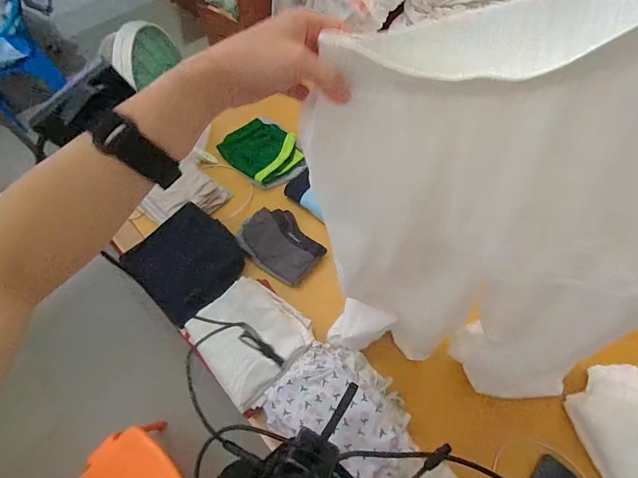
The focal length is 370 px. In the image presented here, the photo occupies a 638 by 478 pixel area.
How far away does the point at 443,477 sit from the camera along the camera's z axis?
0.693 m

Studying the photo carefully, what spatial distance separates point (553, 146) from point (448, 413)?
0.682 metres

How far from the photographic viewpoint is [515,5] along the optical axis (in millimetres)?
232

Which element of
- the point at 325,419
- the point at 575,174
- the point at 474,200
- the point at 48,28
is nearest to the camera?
the point at 575,174

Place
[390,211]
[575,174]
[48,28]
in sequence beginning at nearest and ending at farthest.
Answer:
[575,174] < [390,211] < [48,28]

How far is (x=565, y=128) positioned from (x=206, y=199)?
93.9cm

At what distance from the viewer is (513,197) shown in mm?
327

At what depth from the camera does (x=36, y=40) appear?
2036mm

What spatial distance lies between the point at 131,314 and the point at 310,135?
0.998 m

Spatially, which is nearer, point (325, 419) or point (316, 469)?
point (316, 469)

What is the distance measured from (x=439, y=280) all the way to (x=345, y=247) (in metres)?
0.144

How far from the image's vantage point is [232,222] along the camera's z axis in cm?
105.1

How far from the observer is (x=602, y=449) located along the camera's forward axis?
0.708m

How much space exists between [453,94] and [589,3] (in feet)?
0.292

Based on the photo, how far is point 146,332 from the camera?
1.169 meters

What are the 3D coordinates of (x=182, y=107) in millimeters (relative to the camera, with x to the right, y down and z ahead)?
(-98, -95, 266)

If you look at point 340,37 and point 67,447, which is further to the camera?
point 67,447

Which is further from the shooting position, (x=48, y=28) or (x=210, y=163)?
(x=48, y=28)

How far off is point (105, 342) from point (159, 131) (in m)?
1.022

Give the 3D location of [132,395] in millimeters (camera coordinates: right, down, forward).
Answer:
(-578, 484, 1184)

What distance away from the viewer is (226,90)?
0.272 metres

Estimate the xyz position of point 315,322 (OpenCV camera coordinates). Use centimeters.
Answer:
(-1.0, 20.9, 95.6)

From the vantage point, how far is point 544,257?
1.160 feet
